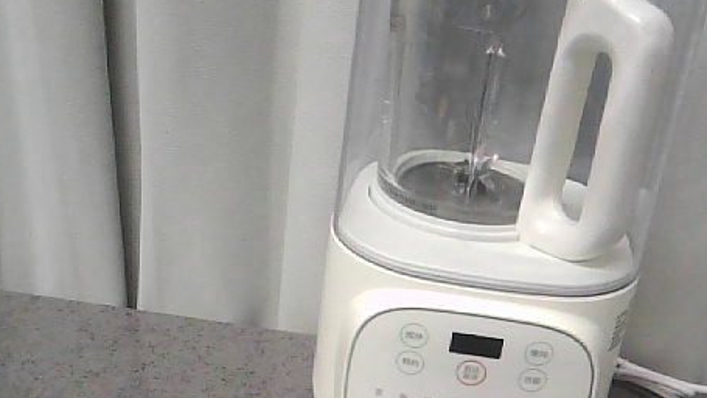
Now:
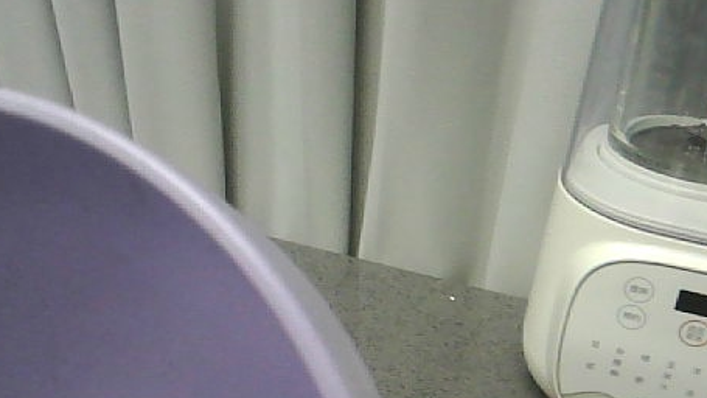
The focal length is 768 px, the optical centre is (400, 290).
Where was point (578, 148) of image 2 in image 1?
[349, 192]
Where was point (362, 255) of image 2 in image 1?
[142, 306]
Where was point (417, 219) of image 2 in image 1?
[198, 264]
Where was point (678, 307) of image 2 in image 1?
[452, 349]
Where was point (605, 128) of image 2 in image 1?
[374, 167]
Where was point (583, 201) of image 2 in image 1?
[355, 250]
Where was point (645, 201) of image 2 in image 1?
[413, 245]
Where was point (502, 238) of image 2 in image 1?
[290, 277]
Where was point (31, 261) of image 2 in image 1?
out of view
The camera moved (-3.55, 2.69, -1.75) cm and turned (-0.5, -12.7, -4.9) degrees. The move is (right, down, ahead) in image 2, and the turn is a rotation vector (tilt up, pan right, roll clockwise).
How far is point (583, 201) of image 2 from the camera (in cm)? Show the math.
Same point in image 1: (355, 250)
Lens distortion: small
With the camera's turn undone = (355, 250) rotated by (0.5, 12.7, 4.9) degrees = (530, 246)
Shift in x = 530 - 583 = -53 px
Pixels from centre = 530 - 400 = 130 px
Depth = (focal length · move right - pixels from centre · move ahead) / shift = (768 · (-3.55) - 130 · (-1.75)) / (-53) = (-2726.4 - (-227.5)) / (-53) = -2498.9 / (-53) = 47.1 cm
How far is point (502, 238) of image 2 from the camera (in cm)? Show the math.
Same point in image 1: (290, 277)
Lens distortion: small
With the camera's turn undone = (290, 277) rotated by (0.5, 12.7, 4.9) degrees = (463, 268)
Shift in x = 463 - 502 = -39 px
Pixels from centre = 463 - 400 = 63 px
Depth = (focal length · move right - pixels from centre · move ahead) / shift = (768 · (-3.55) - 63 · (-1.75)) / (-39) = (-2726.4 - (-110.25)) / (-39) = -2616.15 / (-39) = 67.1 cm
